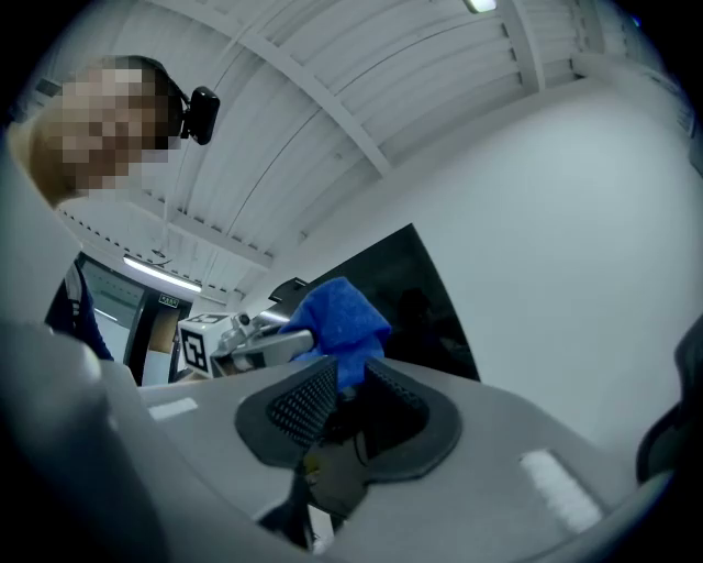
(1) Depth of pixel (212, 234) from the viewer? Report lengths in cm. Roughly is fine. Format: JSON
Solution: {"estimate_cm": 145}
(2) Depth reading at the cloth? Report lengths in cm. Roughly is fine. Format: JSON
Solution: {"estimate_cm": 18}
